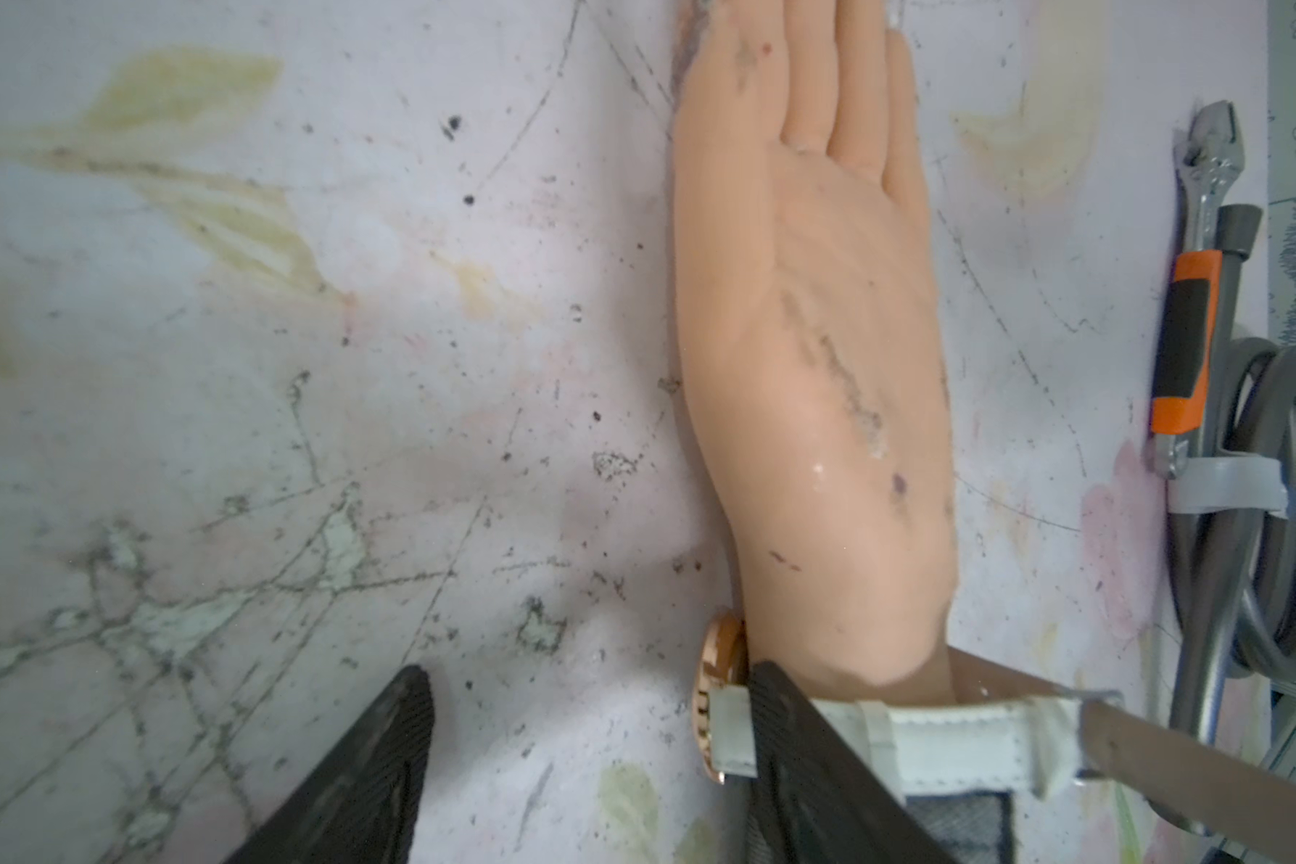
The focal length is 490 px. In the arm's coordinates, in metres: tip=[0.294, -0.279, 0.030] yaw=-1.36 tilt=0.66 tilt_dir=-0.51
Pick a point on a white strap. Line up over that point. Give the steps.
White strap: pixel (1008, 744)
Going straight down, the gripper lands at: (559, 659)
Offset right in the picture ≈ 0.062 m
Offset up in the picture ≈ -0.004 m
Picture right, in the arm's axes = (cos(yaw), sin(yaw)) = (cos(-1.36), sin(-1.36)) = (0.209, -0.978)
Picture up, in the arm's axes = (-sin(yaw), cos(yaw)) = (0.978, 0.209)
Move = offset right · picture right + offset up · picture up = 0.062 · (0.209, -0.978) + (-0.004) · (0.978, 0.209) = (0.009, -0.061) m
New position = tip + move = (0.294, -0.279) + (0.009, -0.061) = (0.303, -0.340) m
Length of the move = √(0.009² + (-0.061)²) = 0.062 m
Lined up before the move (within 0.02 m)? 0.062 ≥ 0.02, so no
